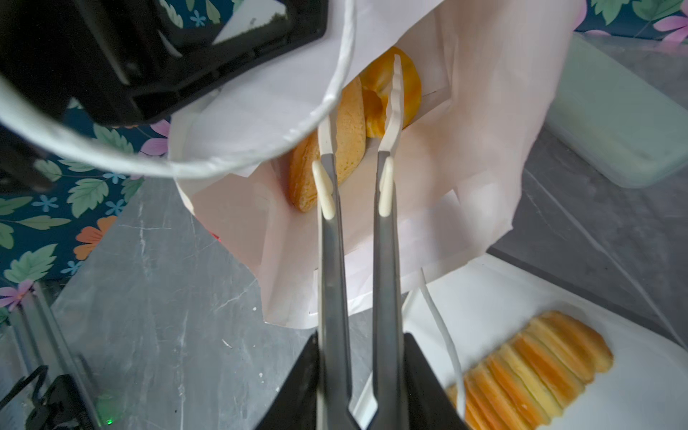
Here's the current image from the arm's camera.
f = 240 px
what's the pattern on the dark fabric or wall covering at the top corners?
It has colorful flowers and green leaves on a dark blue-teal background.
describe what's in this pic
A gripper with two long metal arms reaches into an open white paper bag holding bread-like and yellow items, with a ridged golden loaf on a white surface nearby.
Which is nearer to us in this shot, the pale green box located at <614, 123> or the loaf located at <528, 367>?
loaf
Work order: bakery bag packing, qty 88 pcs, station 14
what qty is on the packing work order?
The work order quantity is 88 pcs.
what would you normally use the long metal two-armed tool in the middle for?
Gripping and picking up items
